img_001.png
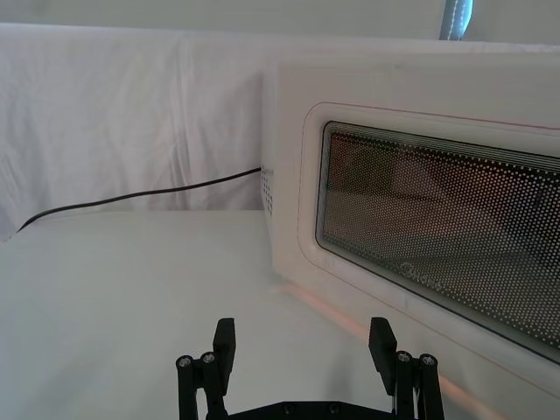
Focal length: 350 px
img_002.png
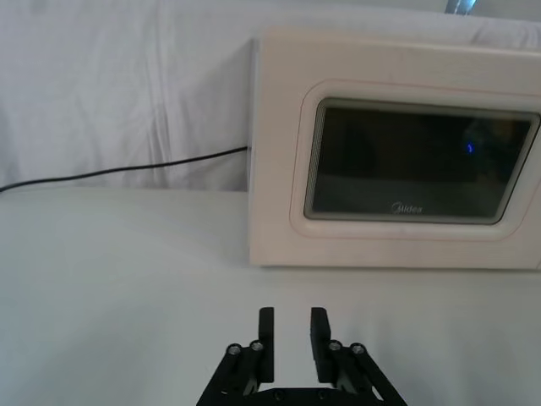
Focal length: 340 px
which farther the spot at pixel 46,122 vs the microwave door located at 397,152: the spot at pixel 46,122
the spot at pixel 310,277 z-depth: 39.6 cm
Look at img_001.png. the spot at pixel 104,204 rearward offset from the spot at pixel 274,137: 24.5 cm
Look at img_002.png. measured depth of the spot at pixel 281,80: 28.1 cm
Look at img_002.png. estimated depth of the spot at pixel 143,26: 51.1 cm
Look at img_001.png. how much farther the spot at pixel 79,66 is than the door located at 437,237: 30.2 cm
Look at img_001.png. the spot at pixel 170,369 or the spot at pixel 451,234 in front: the spot at pixel 451,234
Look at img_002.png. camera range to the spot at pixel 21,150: 56.4 cm
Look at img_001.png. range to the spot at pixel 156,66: 58.9 cm
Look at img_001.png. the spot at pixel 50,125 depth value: 59.7 cm
